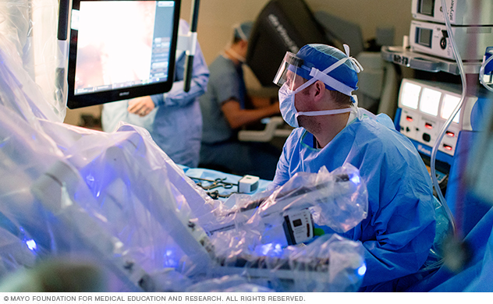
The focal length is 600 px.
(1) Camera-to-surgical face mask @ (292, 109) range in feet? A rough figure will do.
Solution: The distance between the lens and the surgical face mask @ (292, 109) is 6 ft.
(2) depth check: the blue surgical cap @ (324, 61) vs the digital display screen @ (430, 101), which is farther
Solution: Of the blue surgical cap @ (324, 61) and the digital display screen @ (430, 101), the one farther from the camera is the digital display screen.
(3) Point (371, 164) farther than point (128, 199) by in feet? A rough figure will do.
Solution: Compared with point (128, 199), point (371, 164) is farther from the lens by 1 ft.
